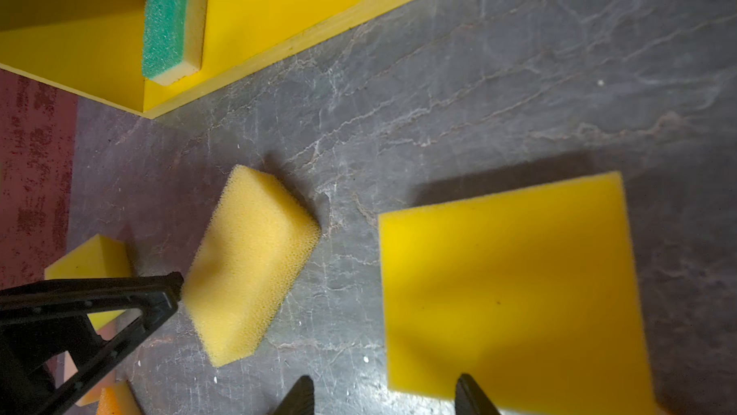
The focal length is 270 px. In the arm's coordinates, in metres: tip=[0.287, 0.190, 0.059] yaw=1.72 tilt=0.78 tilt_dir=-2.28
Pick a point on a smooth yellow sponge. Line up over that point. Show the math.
Smooth yellow sponge: pixel (514, 295)
Spot straight below the gripper: (404, 372)
Error right in the image ≈ 0.042 m
Error up in the image ≈ 0.031 m
Image right, in the arm's axes = (cos(yaw), sin(yaw)) = (cos(1.72), sin(1.72)) = (-0.149, 0.989)
Image up, in the arm's axes = (-sin(yaw), cos(yaw)) = (-0.989, -0.149)
Move = error right × image right + error up × image up = 0.042 × (-0.149, 0.989) + 0.031 × (-0.989, -0.149) = (-0.037, 0.037) m
Goal = tip + move = (0.287, 0.190) + (-0.037, 0.037) = (0.250, 0.227) m
Length of the move = √((-0.037)² + 0.037²) = 0.052 m
Lined up before moving (within 0.02 m)? 0.052 ≥ 0.02, so no
